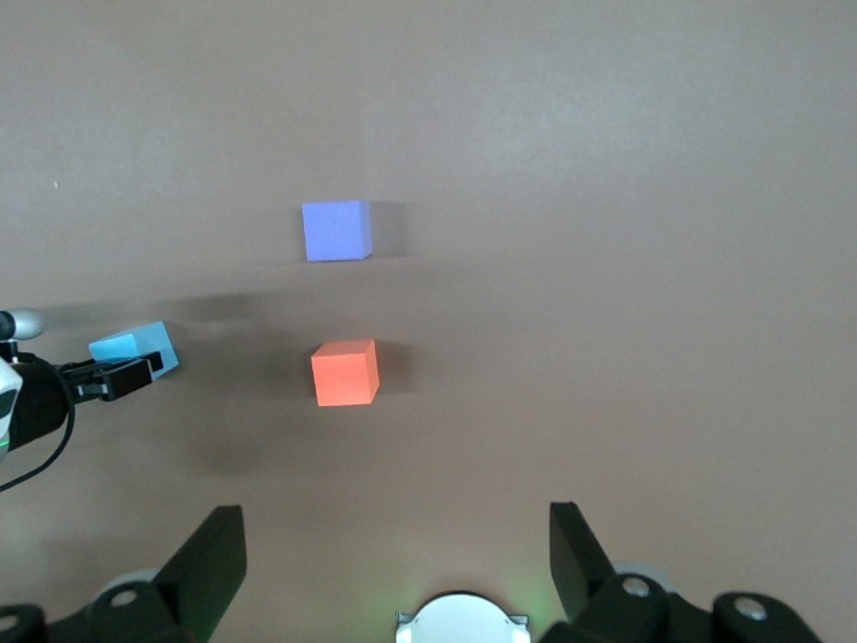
Vertical direction of the blue block at (338, 228) from the orange block at (343, 365) in the frame: up
Decreasing the gripper's distance from the blue block at (338, 228) requires a lateral move to the left.
The correct sideways move for the gripper to avoid the orange block at (343, 365) is to the right.
